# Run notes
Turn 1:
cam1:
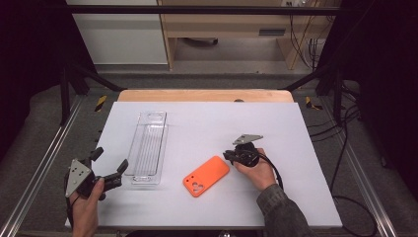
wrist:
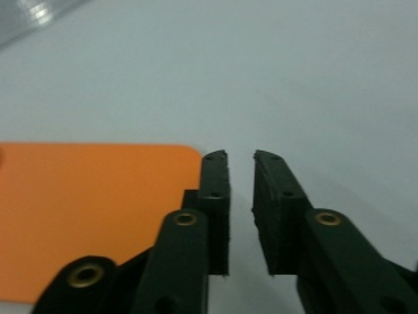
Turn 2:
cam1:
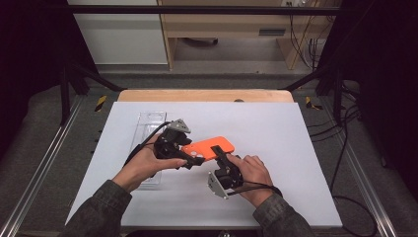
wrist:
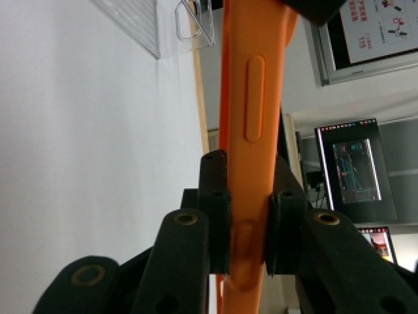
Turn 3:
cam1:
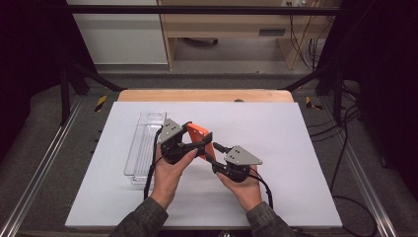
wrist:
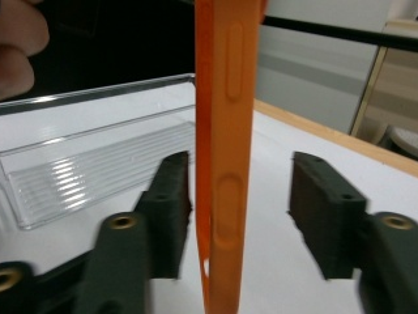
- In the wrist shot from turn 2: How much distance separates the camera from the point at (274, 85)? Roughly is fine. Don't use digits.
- Seven centimetres
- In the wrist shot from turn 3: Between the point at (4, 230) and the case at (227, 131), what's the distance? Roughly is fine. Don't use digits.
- Twenty-five centimetres
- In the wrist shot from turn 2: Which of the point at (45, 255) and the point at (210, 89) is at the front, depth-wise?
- The point at (45, 255)
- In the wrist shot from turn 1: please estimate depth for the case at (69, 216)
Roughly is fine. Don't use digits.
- Thirteen centimetres
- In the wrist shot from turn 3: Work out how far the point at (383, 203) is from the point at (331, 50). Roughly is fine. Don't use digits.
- One hundred twenty-eight centimetres
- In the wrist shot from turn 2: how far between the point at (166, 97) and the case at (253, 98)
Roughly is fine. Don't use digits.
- Thirty-one centimetres
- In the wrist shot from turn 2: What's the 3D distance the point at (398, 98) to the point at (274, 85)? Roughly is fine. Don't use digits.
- One hundred sixty-five centimetres
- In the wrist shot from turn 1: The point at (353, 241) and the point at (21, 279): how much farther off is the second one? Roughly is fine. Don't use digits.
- Six centimetres
